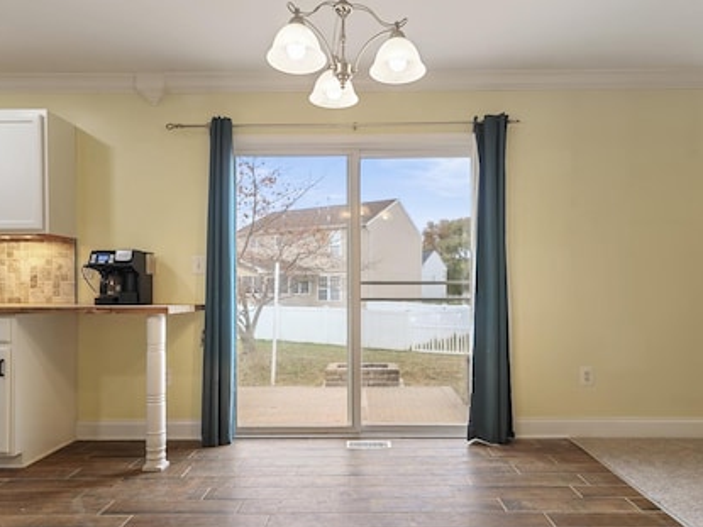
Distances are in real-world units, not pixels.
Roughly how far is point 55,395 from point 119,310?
37.6 inches

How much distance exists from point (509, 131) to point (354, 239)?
1.29 meters

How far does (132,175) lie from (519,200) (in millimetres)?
2670

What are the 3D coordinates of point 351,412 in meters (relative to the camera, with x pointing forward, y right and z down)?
(3.73, 0.00, 1.05)

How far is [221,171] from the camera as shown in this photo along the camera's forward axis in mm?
3633

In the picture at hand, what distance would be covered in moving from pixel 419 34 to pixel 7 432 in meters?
3.28

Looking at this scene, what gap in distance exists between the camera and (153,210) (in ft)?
12.4

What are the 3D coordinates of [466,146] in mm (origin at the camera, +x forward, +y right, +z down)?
(3750, 808, -812)

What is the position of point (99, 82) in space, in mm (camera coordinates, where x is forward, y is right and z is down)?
(3751, -1714, -1230)

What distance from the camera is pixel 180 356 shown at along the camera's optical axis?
372 centimetres

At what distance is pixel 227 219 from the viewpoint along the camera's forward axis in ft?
11.9

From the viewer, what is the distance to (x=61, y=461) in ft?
10.6

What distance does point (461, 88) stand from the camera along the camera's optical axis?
3.70 metres

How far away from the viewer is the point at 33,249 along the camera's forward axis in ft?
12.1

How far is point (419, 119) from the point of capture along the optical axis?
3713mm

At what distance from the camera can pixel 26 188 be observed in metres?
3.39

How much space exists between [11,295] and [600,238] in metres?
4.01

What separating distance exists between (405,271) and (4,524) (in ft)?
8.55
